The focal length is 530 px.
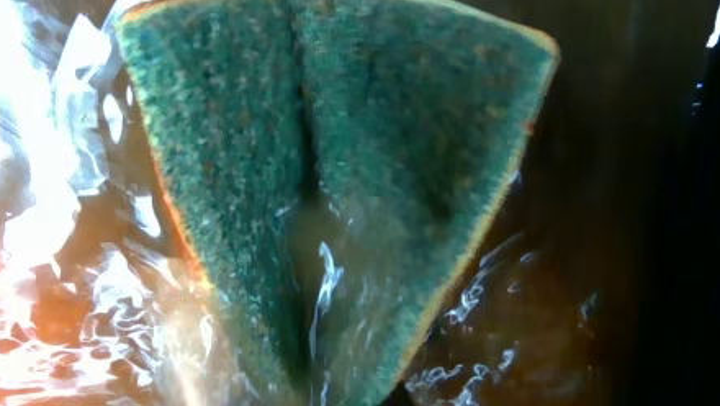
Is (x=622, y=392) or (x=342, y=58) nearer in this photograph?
(x=342, y=58)

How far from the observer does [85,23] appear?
8.1 cm

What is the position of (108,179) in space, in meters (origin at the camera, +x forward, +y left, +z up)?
(0.088, 0.043, 0.004)

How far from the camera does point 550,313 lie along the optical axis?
0.329 feet

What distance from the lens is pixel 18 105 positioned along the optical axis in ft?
0.274

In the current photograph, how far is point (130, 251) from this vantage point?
91 mm

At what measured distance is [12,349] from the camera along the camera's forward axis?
9.4 cm

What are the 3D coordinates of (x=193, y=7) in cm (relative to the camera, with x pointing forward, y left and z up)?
(7.9, 2.6, 3.0)

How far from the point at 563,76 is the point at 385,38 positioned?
31 mm

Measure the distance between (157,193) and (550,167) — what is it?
0.067 m

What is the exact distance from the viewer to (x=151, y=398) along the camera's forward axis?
0.321 ft

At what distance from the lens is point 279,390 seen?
0.243 feet

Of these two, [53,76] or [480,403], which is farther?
[480,403]

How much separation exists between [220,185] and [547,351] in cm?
6.7

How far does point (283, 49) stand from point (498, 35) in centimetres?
3.4

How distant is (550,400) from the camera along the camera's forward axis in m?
0.105

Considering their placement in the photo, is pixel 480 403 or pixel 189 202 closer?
pixel 189 202

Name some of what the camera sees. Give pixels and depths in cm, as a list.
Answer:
- green sponge [324, 143]: 8.5 cm
